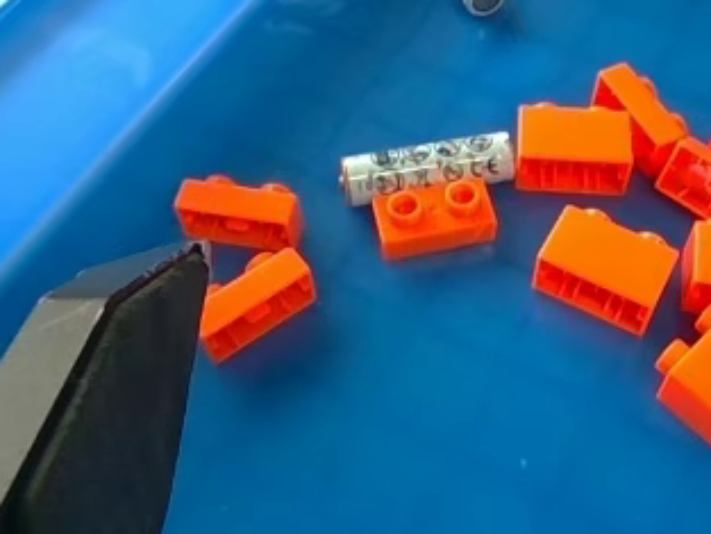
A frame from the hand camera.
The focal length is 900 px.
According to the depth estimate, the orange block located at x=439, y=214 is 22.3 centimetres from the camera.
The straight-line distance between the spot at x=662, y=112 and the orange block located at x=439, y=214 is 6.5 centimetres.
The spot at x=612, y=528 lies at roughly 18.7 centimetres from the camera.
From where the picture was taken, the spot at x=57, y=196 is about 23.9 centimetres away.
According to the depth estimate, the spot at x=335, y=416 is 20.7 centimetres from the camera.
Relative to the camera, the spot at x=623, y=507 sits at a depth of 18.9 centimetres.
